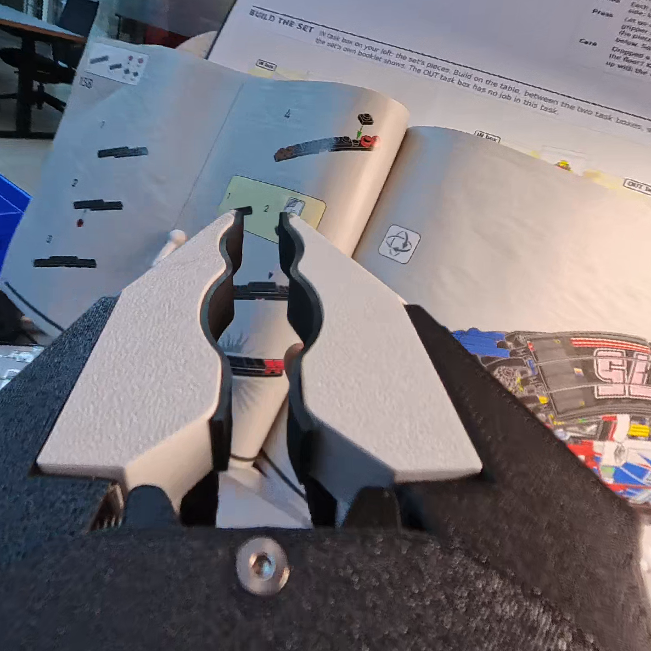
(1) Find out if point (158, 352) is farther than 4cm from the camera
True or false?
Solution: True.
(2) Say whether the booklet at (251, 157) is located less than 40cm from the camera that shot this. True or false?
Solution: True.
(3) Which lies at the greater depth: point (209, 67) or point (518, 435)?
Solution: Point (209, 67).
(4) Point (62, 284) is how far from the camera?
Solution: 26cm.
(5) Quick one: depth of point (447, 65)?
Solution: 23cm.
(6) Distance of point (62, 284) relative to point (209, 67)?
Solution: 16cm.
(7) Point (447, 65) and the booklet at (251, 157): distance?
Solution: 12cm.
(8) Distance between point (635, 273) and point (452, 126) please
Solution: 11cm.
